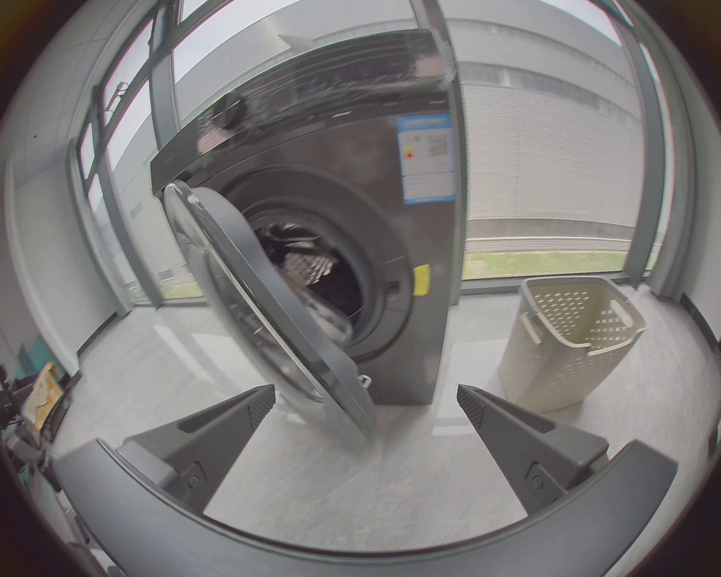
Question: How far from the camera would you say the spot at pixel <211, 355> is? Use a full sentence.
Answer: The range from the camera to the spot at pixel <211, 355> is 90.2 centimetres.

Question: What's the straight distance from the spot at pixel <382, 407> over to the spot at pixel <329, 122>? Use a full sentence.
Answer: Measured in 3D, the distance from the spot at pixel <382, 407> to the spot at pixel <329, 122> is 71.8 centimetres.

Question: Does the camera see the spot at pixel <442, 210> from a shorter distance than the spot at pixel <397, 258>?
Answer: Yes.

